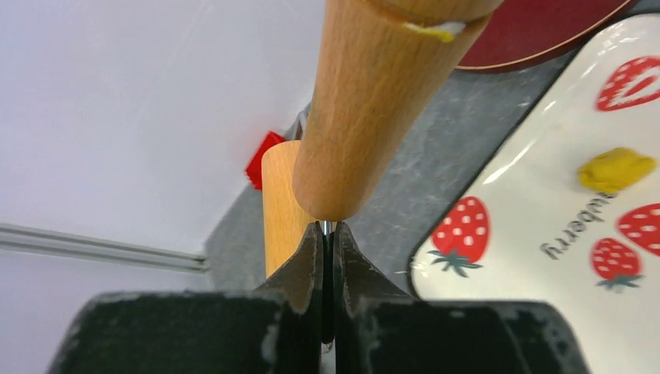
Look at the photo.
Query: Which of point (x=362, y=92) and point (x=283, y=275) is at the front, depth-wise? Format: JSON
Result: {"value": "point (x=362, y=92)"}
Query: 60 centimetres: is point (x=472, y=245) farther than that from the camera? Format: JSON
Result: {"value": false}
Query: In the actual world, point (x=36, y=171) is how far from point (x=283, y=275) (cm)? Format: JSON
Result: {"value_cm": 62.7}
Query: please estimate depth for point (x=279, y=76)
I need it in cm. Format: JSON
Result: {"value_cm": 59.8}
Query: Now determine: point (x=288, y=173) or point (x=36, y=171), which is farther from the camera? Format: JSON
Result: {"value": "point (x=36, y=171)"}
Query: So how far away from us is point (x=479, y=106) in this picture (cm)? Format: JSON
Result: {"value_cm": 40.4}
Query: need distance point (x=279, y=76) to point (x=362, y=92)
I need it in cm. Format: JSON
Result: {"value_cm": 57.0}
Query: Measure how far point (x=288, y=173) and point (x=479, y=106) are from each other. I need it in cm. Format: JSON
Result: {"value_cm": 32.2}
